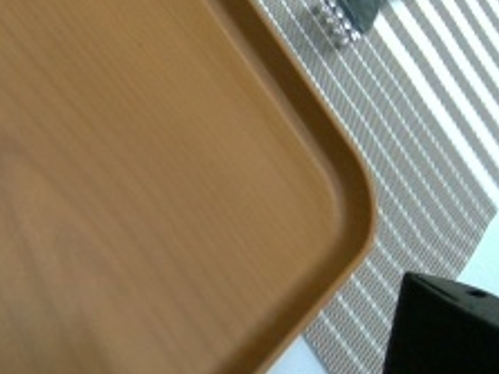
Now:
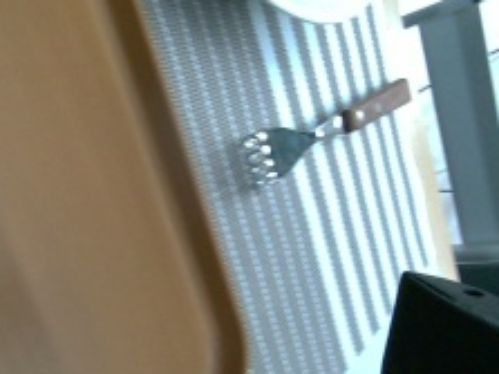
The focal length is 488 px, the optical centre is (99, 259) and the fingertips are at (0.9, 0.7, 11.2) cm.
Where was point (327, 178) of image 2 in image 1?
[414, 26]
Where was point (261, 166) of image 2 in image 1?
[341, 27]
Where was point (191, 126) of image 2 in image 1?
[260, 3]
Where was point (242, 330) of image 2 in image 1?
[367, 176]
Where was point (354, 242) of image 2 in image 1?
[468, 87]
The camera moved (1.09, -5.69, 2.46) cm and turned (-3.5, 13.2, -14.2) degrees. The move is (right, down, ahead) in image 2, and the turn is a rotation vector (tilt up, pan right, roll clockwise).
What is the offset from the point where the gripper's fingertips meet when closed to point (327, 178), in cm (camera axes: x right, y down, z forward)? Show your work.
In image 1: (414, 26)
Lens distortion: small
With the camera's turn undone = (414, 26) rotated by (3.5, -13.2, 14.2) degrees = (324, 84)
Parallax in y = 84 − 178 = -94 px
Pixels from centre = 84 − 259 = -175 px
Depth = (focal length × move down − pixels from centre × move ahead) ÷ parallax = (488 × (-5.69) − (-175) × 2.46) ÷ (-94) = (-2776.72 − (-430.5)) ÷ (-94) = -2346.22 ÷ (-94) = 25.0 cm
Right of the camera = (x − centre x) × depth ÷ focal length = (327 − 99) × 25.0 ÷ 488 = 11.7 cm
Down from the camera = (y − centre y) × depth ÷ focal length = (178 − 259) × 25.0 ÷ 488 = -4.1 cm
From the fingertips = (right, down, depth) − fingertips = (11.7, -4.1, 25.0) − (0.9, 0.7, 11.2) = (10.8, -4.8, 13.8) cm
Between the fingers? no
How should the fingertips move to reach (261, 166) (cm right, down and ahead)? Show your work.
In image 1: (341, 27)
Lens distortion: small
With the camera's turn undone = (341, 27) rotated by (3.5, -13.2, 14.2) degrees = (267, 63)
Parallax in y = 63 − 166 = -103 px
Pixels from centre = 63 − 259 = -196 px
Depth = (focal length × move down − pixels from centre × move ahead) ÷ parallax = (488 × (-5.69) − (-196) × 2.46) ÷ (-103) = (-2776.72 − (-482.16)) ÷ (-103) = -2294.56 ÷ (-103) = 22.3 cm
Right of the camera = (x − centre x) × depth ÷ focal length = (261 − 99) × 22.3 ÷ 488 = 7.4 cm
Down from the camera = (y − centre y) × depth ÷ focal length = (166 − 259) × 22.3 ÷ 488 = -4.2 cm
From the fingertips = (right, down, depth) − fingertips = (7.4, -4.2, 22.3) − (0.9, 0.7, 11.2) = (6.5, -4.9, 11.1) cm
Between the fingers? no
